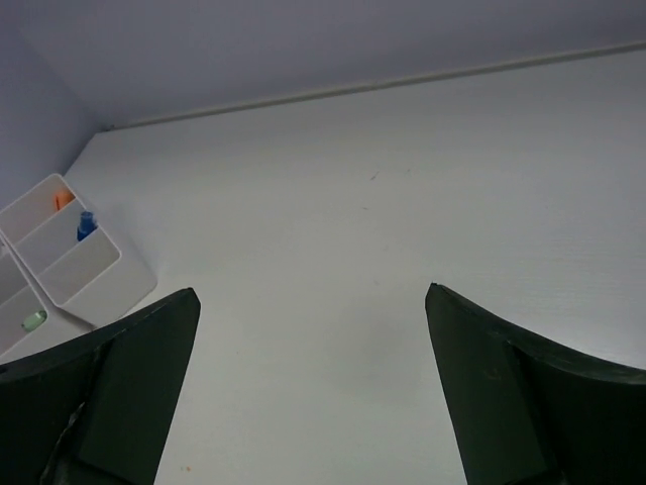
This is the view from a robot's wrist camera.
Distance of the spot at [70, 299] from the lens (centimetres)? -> 45.5 centimetres
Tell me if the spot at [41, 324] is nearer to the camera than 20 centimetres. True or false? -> false
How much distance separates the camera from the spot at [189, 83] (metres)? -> 0.747 metres
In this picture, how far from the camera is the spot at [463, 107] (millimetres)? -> 543 millimetres
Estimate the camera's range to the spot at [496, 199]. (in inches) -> 17.3 inches
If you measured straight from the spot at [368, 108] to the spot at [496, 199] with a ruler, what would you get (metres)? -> 0.260 metres
